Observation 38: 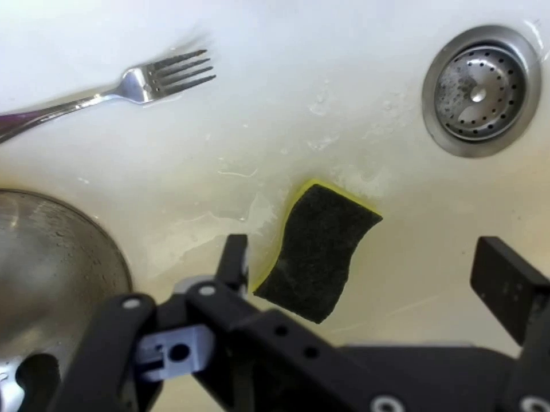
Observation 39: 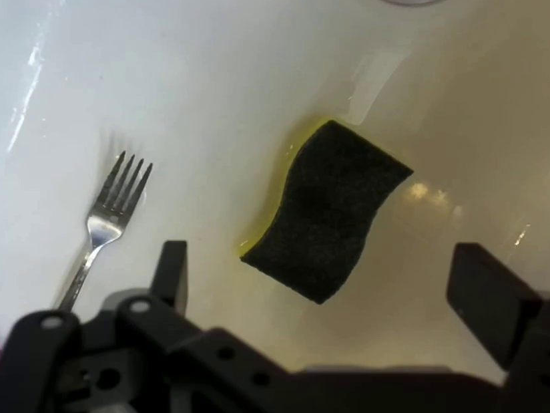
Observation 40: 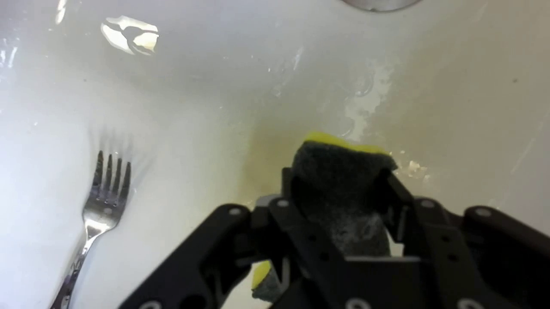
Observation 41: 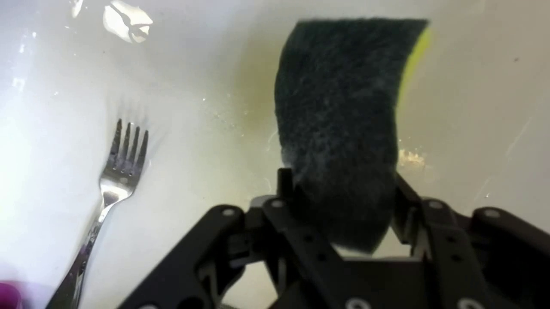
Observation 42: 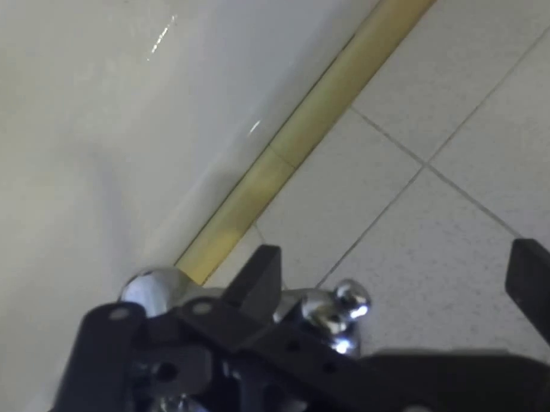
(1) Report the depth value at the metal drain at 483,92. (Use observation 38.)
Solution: Close to 368 mm.
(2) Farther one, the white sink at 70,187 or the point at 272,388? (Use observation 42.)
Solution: the white sink at 70,187
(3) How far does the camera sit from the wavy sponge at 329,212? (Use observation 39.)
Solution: Close to 342 mm.
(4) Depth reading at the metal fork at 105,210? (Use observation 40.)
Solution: Around 236 mm.
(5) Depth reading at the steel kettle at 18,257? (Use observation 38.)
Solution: 284 mm or so.
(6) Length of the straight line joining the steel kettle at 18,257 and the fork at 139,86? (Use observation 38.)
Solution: They're about 149 mm apart.
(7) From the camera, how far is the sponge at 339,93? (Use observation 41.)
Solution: 136 mm from the camera.
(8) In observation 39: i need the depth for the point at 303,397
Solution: It's 78 mm away.
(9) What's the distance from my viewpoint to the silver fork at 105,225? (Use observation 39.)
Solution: 333 mm or so.
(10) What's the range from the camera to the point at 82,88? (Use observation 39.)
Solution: Approximately 307 mm.
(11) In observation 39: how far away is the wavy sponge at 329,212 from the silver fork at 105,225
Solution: Around 156 mm.
